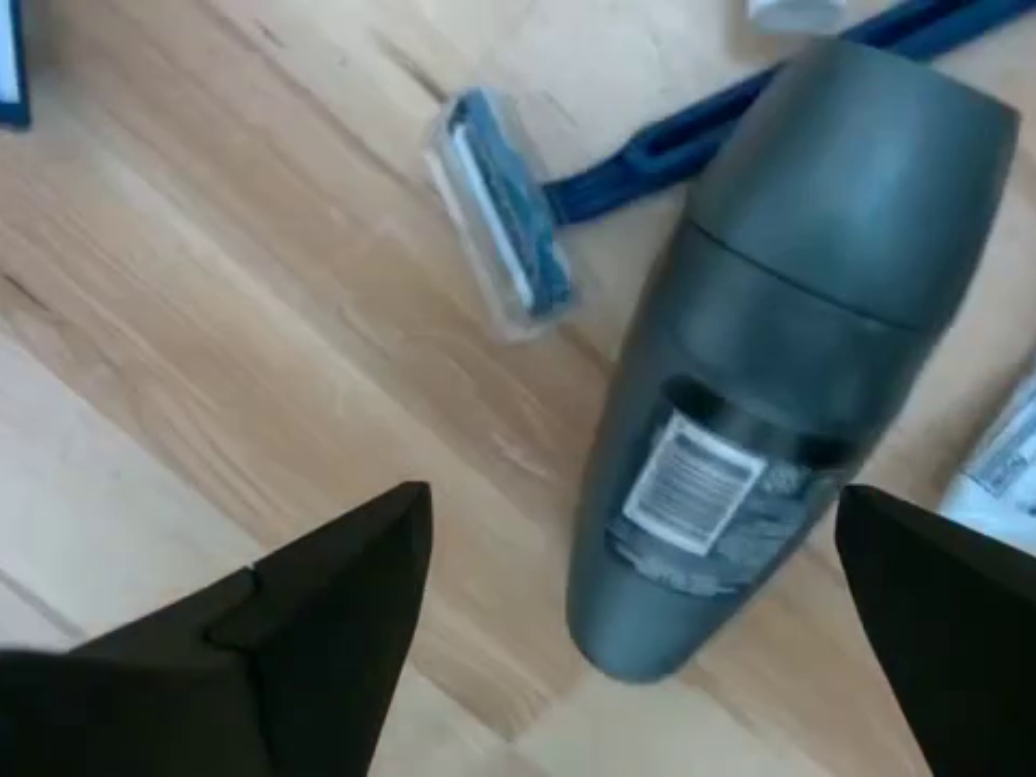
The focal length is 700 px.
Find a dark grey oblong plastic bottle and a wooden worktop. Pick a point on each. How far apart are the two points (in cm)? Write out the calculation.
Dark grey oblong plastic bottle: at (786, 348), depth ~ 10.0 cm
Wooden worktop: at (141, 324), depth ~ 14.0 cm
Offset in the image plane ~ 11.8 cm
Depth offset = 14.0 - 10.0 = 4.0 cm
Distance = sqrt(offset in the image plane**2 + depth offset**2) = sqrt(11.8**2 + 4.0**2) = 12.5 cm
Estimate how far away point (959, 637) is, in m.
0.078
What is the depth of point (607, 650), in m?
0.131
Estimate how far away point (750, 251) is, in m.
0.100
